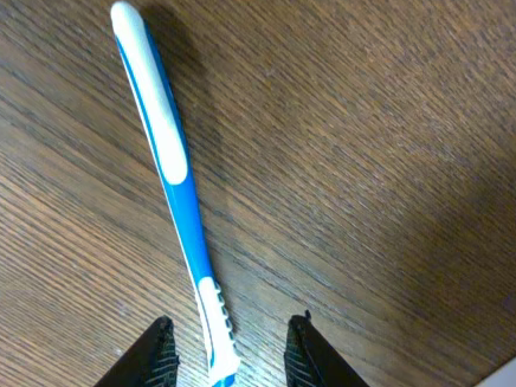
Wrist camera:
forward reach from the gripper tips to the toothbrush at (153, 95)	35 mm.
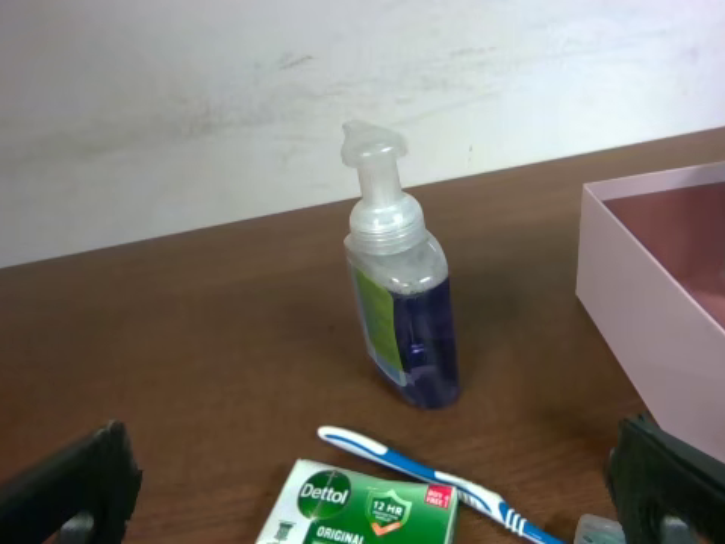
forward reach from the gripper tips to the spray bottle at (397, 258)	166 mm.
